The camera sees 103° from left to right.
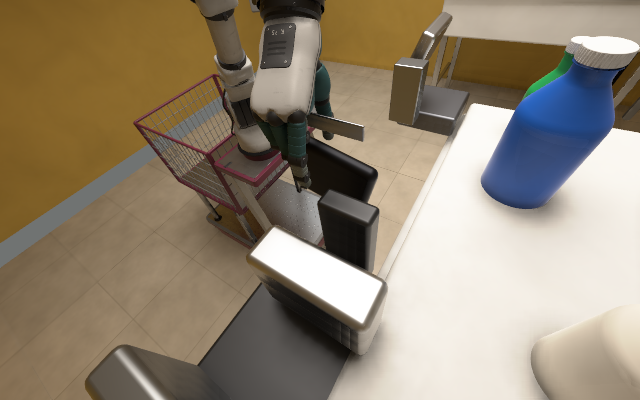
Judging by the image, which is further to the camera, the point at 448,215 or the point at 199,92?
the point at 199,92

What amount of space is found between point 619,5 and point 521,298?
1968mm

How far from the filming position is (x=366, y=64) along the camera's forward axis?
322.7 centimetres

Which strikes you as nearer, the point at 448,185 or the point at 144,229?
the point at 448,185

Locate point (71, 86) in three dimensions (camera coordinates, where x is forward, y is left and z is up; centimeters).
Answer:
(204.9, 198.5, 90.7)

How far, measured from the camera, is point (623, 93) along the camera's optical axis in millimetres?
1559

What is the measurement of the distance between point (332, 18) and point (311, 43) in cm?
347.6

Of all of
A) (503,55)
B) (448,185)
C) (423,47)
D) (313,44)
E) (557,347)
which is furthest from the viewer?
(503,55)

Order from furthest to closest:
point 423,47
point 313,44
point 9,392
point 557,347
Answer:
point 9,392, point 423,47, point 557,347, point 313,44

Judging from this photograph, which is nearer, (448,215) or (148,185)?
(448,215)

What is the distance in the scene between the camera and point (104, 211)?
83.48 inches

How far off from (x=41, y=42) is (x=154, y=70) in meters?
0.774

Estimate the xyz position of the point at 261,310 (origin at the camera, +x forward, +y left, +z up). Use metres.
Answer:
(0.383, 0.087, -0.165)

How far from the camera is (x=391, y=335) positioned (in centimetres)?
33.8

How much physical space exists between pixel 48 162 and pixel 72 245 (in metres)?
0.758

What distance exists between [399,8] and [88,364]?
3.725 m

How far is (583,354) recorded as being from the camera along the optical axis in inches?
9.11

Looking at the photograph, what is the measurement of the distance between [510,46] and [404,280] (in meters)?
2.986

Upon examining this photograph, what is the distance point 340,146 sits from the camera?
230.7 centimetres

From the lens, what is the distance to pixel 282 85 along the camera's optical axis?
0.233 meters

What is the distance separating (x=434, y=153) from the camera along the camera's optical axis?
6.932ft

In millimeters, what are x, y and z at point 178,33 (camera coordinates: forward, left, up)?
(2560, 1412, 1661)

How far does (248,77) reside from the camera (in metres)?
0.740
